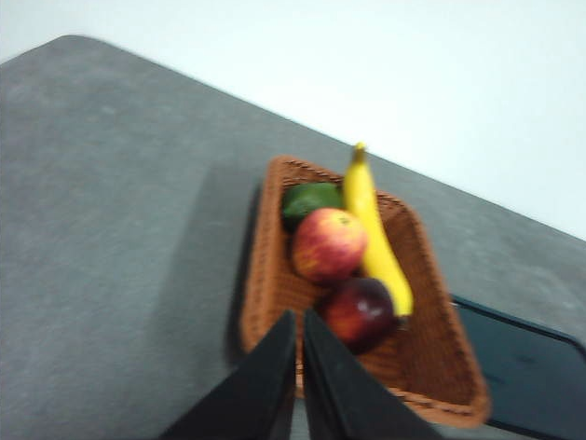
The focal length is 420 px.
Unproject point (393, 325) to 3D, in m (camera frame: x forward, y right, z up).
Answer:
(0.351, 0.084, -0.088)

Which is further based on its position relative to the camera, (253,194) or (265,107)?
(265,107)

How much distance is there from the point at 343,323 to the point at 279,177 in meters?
0.184

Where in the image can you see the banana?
[372, 230]

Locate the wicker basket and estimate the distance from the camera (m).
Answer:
(265,277), 0.316 m

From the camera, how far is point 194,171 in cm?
50.2

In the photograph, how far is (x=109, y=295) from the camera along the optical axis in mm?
324

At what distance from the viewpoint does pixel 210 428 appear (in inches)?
2.75

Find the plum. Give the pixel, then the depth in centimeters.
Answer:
(360, 314), 33.0 centimeters

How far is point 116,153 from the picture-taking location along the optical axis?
46.6 cm

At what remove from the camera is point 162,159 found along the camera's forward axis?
0.492m

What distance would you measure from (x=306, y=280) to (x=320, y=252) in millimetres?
42

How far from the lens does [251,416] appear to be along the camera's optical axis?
73mm

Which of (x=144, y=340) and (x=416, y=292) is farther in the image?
(x=416, y=292)

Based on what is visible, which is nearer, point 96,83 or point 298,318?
point 298,318

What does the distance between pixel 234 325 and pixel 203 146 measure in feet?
0.938

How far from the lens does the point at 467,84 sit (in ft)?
2.341

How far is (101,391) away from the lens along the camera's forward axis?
268 mm

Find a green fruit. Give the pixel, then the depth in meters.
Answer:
(310,202), 0.438 meters

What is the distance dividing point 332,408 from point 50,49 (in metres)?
0.673

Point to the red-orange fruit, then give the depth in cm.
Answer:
(329, 242), 37.8 cm

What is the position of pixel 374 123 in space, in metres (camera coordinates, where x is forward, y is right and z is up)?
(0.760, 0.148, 0.174)
